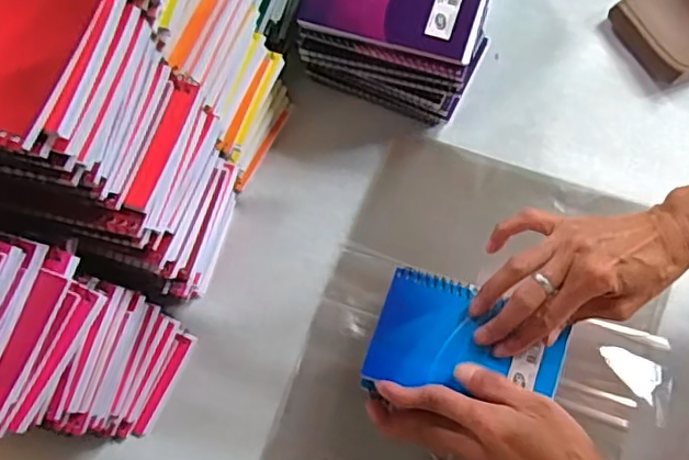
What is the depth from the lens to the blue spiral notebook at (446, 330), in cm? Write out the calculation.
Edges: (371, 335), (569, 335)
Real size parallel to the image plane ≈ 13.8 cm
Size in the image = 569 − 371 = 198 px
Focal length ≈ 630 px
Depth = focal length × real size ÷ size in the image = 630 × 13.8 ÷ 198 = 43.9 cm
